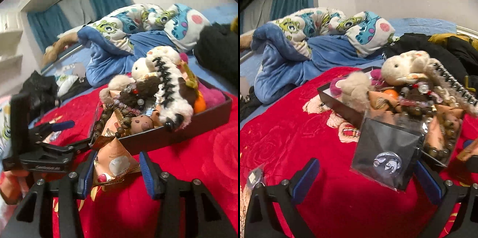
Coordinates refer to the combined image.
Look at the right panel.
Input: hey which is further back, the point at (298, 135) or the bagged badge near (384, 154)
Output: The point at (298, 135).
Input: Say the depth of the point at (314, 67). No need to be exact.
Output: Approx. 566 mm.
Input: I'd like the distance from the camera to the point at (413, 153). No need to be exact.
Output: Approx. 96 mm.
Input: Give me the direct distance from the bagged badge near (384, 154) to the point at (383, 52). No need to be exact.
Output: Approx. 573 mm.
